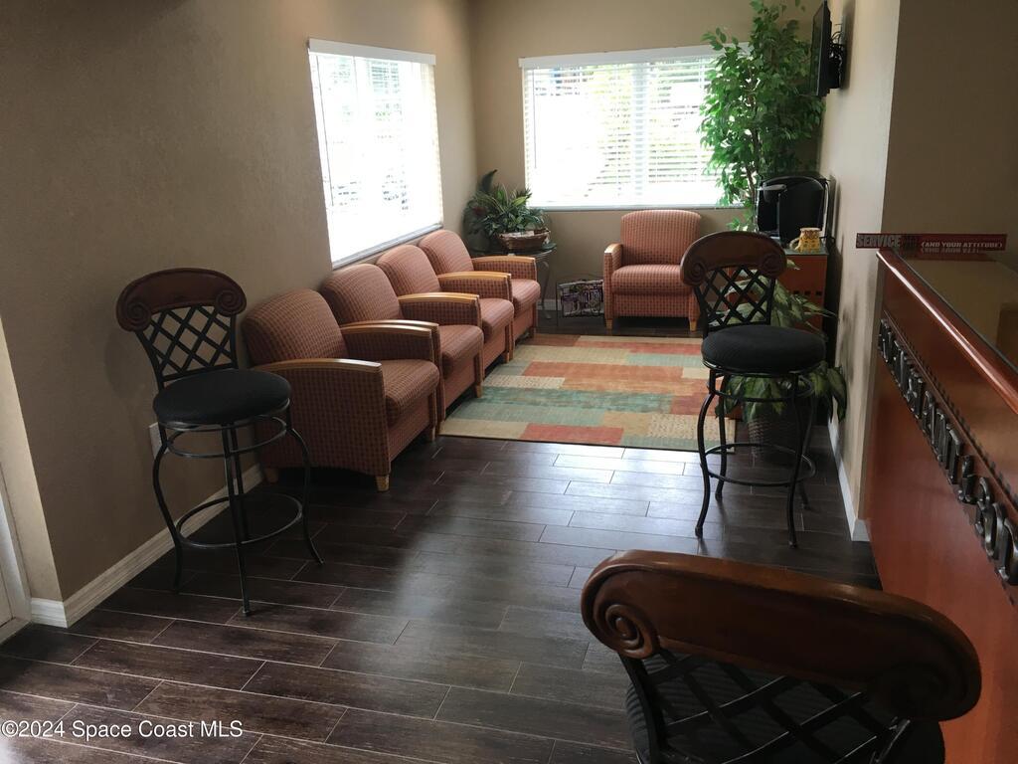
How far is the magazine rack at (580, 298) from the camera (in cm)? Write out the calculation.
Edges: (557, 298), (603, 298)
Physical size ≈ 36.8 cm
Size in pixels = 603 − 557 = 46 px
Focal length ≈ 850 px
Distance = focal length × physical size ÷ size in pixels = 850 × 36.8 ÷ 46 = 680.0 cm
